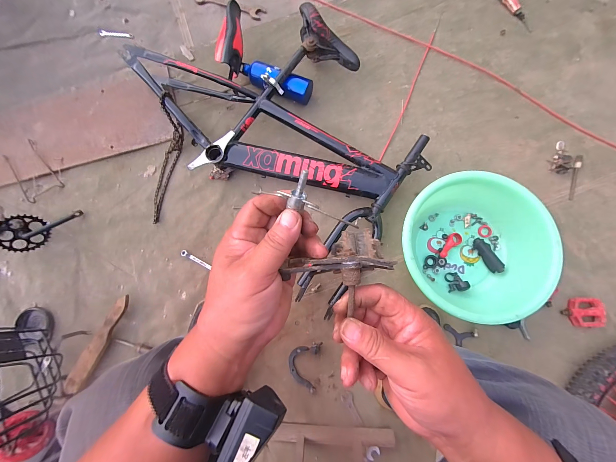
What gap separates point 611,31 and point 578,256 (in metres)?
0.765

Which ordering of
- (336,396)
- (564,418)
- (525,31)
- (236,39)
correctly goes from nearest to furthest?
(564,418)
(336,396)
(236,39)
(525,31)

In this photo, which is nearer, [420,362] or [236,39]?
[420,362]

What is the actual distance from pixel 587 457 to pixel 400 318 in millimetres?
205

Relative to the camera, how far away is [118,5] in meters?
0.846

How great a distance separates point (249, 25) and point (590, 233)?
1.205 metres

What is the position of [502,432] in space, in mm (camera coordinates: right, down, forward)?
(137, 142, 182)

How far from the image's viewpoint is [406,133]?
0.788 meters

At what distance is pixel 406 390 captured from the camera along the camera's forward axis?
0.611 ft

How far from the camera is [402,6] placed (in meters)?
0.866

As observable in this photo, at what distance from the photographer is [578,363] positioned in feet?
2.183

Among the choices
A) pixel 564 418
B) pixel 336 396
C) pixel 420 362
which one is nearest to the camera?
pixel 420 362

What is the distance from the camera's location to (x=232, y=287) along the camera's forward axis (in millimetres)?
194

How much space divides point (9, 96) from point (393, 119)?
115.4cm

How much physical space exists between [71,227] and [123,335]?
34.7 centimetres

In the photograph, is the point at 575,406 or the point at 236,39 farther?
the point at 236,39

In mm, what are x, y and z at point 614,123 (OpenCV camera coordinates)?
(927, -325, 782)

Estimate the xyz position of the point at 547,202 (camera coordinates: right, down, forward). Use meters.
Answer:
(0.691, -0.083, 0.747)

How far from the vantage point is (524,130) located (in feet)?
2.580

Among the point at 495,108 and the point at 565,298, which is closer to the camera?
the point at 565,298

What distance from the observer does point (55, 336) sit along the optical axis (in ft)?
2.292

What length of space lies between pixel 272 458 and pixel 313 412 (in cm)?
14.7

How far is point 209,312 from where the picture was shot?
0.203 metres
